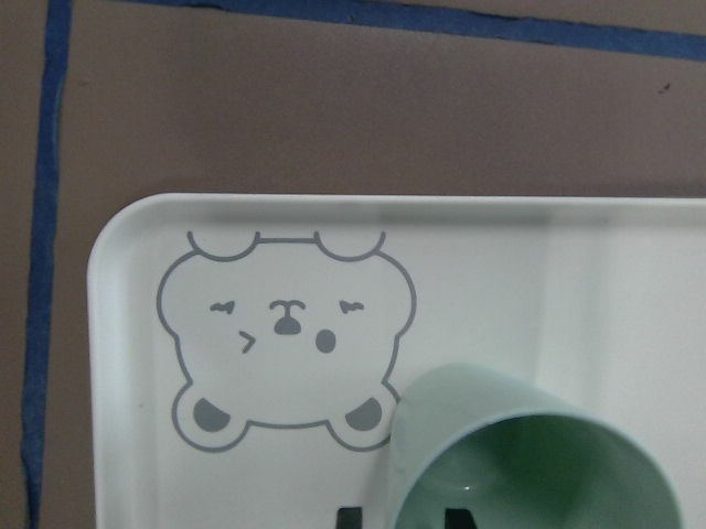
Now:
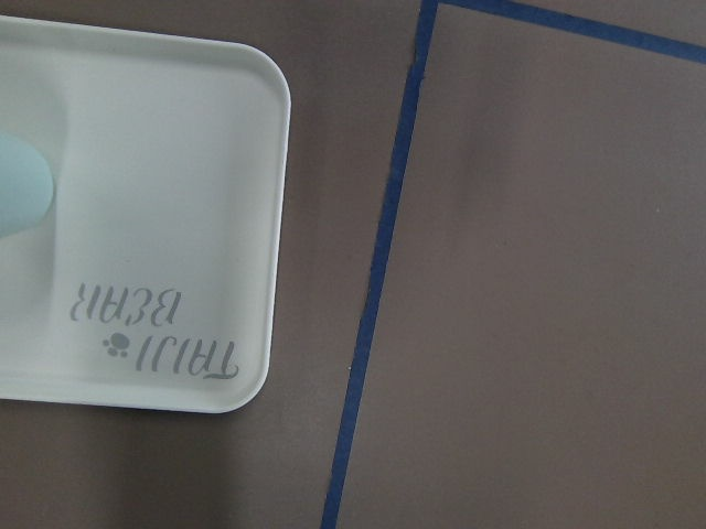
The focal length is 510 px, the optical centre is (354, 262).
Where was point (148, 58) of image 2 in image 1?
[657, 228]
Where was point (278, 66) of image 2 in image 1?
out of view
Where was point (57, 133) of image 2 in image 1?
[530, 349]
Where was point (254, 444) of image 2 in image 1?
out of view
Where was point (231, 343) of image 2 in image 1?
out of view
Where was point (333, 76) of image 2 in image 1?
out of view
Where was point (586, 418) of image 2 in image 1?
out of view
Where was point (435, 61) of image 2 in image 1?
out of view
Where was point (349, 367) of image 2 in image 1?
out of view
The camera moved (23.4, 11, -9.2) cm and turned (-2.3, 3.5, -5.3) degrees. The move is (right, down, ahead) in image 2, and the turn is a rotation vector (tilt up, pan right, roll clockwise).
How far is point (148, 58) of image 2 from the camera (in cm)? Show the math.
In image 1: (657, 228)
Lens distortion: small
Corrected for the turn = (657, 228) rotated by (2.3, -3.5, 5.3) degrees = (620, 235)
Shift in x = 620 − 148 = 472 px
Pixels from centre = 620 − 354 = 266 px
Depth = (focal length × move right − pixels from centre × move ahead) ÷ shift = (510 × 23.4 − 266 × (-9.2)) ÷ 472 = (11934 − (-2447.2)) ÷ 472 = 14381.2 ÷ 472 = 30.5 cm
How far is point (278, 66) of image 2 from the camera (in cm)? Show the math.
In image 1: out of view, so can't triangulate
Depth by eye ≈ 31.1 cm
